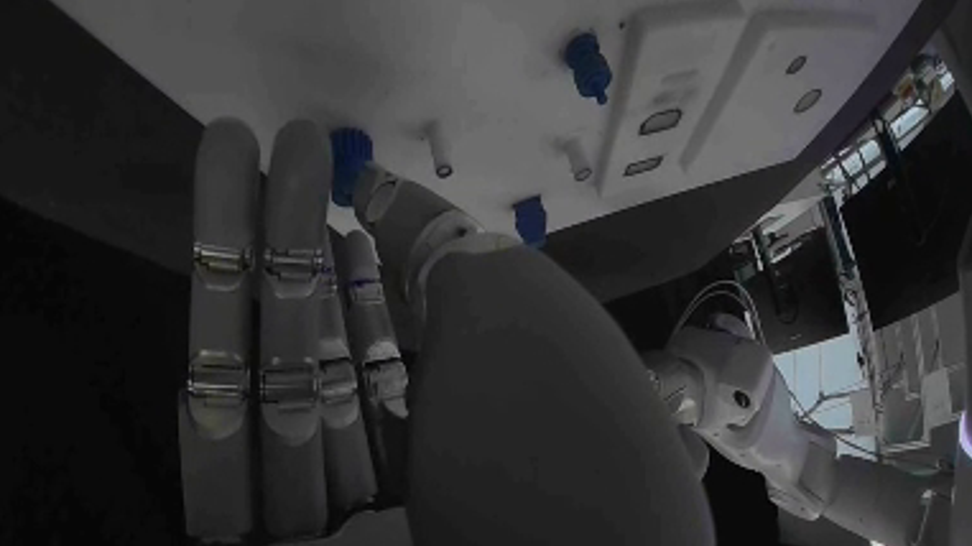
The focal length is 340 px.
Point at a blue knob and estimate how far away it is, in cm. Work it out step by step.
Pixel: (593, 75)
Opposite edges: (574, 37), (605, 104)
Size in pixels = √((605 - 574)² + (104 - 37)²) = 74 px
True size ≈ 2.3 cm
Distance from the camera = focal length × true size / size in pixels = 340 × 2.3 / 74 = 10.6 cm
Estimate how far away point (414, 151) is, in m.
0.15
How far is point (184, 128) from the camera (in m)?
0.11
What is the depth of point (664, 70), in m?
0.11
